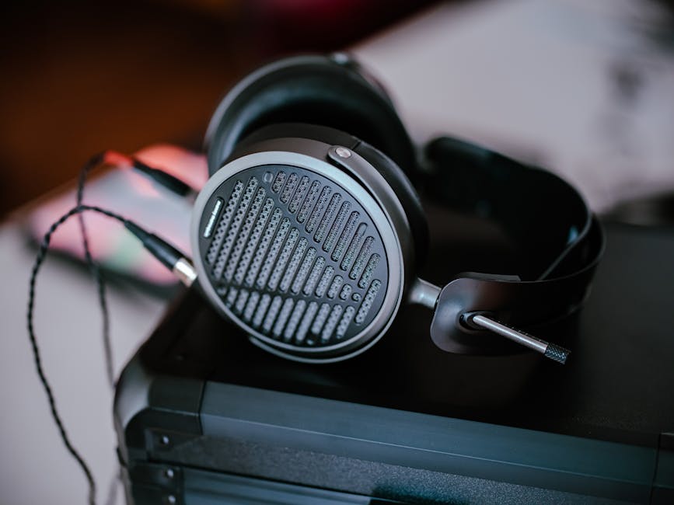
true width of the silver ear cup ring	11.4 cm
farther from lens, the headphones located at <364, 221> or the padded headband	the padded headband
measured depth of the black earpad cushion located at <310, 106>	57.0 cm
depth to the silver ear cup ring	52.6 cm
